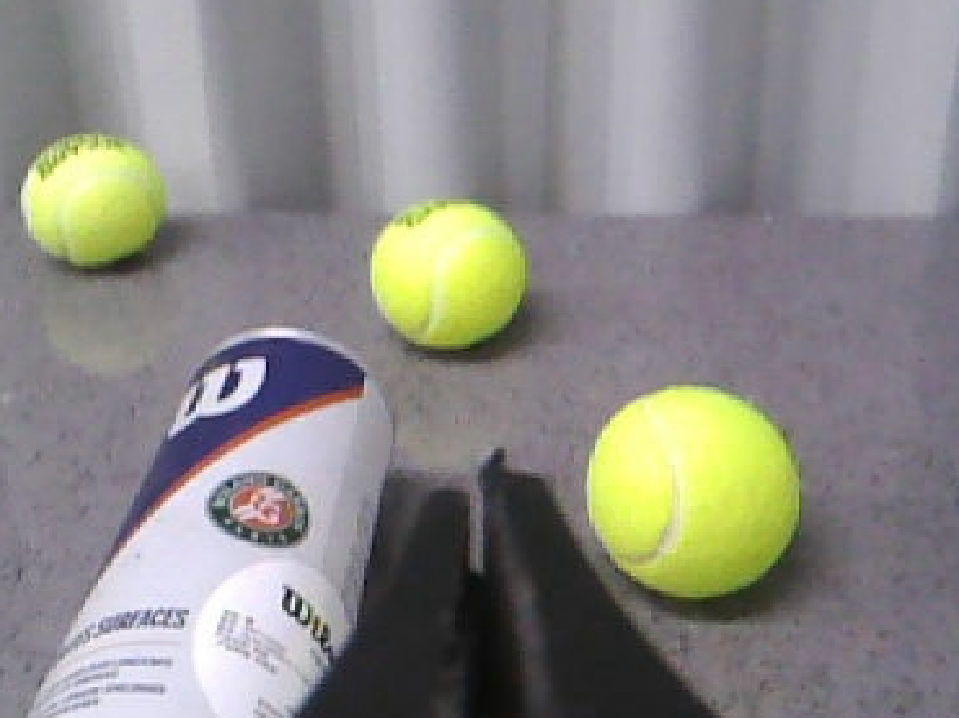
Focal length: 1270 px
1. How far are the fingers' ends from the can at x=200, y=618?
The can at x=200, y=618 is 21.3 centimetres away.
